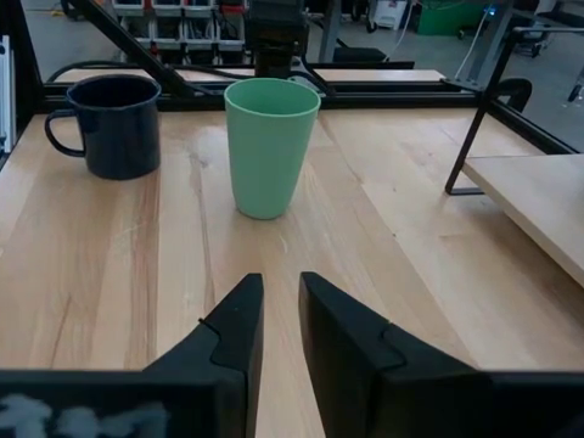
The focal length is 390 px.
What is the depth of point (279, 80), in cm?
37.9
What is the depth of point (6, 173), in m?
0.449
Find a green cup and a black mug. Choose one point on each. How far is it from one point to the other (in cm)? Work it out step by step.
Green cup: pixel (273, 105), depth: about 39.1 cm
Black mug: pixel (113, 108), depth: about 39.1 cm
Offset across the image: about 15.9 cm
Depth offset = 39.1 - 39.1 = 0.0 cm
Total distance = sqrt(offset across the image^2 + depth offset^2) = sqrt(15.9^2 + 0.0^2) = 15.9 cm
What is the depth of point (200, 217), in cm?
40.6
